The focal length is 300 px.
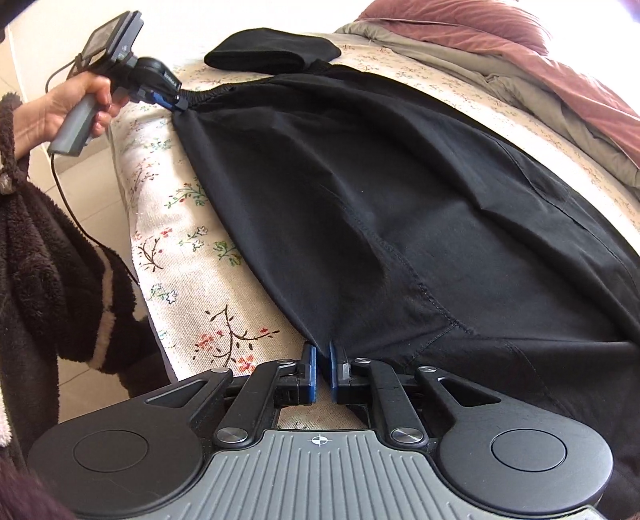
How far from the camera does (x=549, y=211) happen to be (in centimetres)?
25.6

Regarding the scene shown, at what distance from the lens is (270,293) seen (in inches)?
6.90

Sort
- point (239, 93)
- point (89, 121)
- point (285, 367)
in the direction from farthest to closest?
1. point (239, 93)
2. point (89, 121)
3. point (285, 367)

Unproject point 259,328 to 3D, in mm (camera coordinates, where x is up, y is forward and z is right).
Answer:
(-31, 176, -38)

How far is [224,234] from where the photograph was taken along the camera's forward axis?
0.223 metres

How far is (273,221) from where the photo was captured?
19.6 centimetres

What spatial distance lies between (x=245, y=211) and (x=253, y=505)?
0.199m

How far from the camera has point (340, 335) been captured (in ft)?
0.500

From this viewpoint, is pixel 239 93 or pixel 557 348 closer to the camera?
pixel 557 348

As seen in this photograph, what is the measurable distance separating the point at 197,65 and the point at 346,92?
1.596 feet

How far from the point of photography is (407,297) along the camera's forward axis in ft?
0.537

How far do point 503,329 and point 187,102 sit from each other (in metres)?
0.455

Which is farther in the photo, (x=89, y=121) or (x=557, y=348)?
(x=89, y=121)

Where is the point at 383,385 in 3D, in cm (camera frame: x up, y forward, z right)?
(-3.1, 8.0, 1.8)

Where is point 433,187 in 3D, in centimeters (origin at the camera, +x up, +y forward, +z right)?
(8.4, 25.9, 10.5)

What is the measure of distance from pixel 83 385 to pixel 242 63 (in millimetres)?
948

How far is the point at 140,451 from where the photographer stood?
46 mm

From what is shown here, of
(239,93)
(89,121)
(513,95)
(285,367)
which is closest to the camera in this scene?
(285,367)

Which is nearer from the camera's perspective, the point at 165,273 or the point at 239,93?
the point at 165,273

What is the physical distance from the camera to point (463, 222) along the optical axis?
9.18 inches

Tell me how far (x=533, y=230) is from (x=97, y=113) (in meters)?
0.493

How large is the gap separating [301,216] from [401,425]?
162mm

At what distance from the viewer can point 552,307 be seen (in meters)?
0.191
